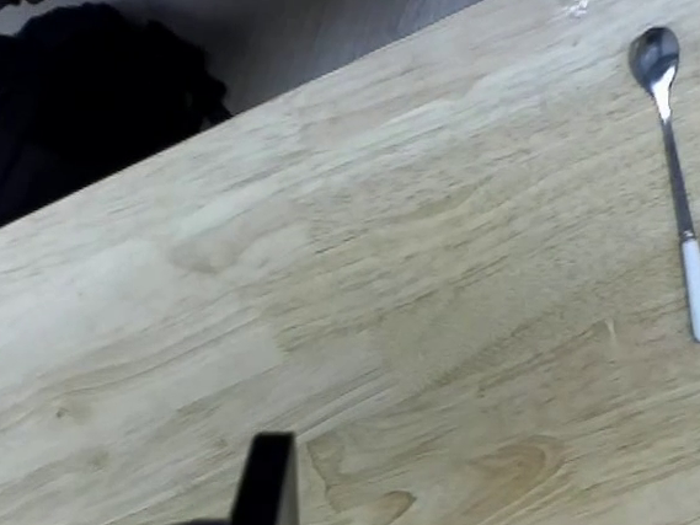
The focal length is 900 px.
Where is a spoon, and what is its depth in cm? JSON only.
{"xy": [651, 53], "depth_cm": 47.0}
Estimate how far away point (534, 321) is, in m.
0.526
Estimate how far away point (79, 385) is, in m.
0.544
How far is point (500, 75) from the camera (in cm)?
48.6
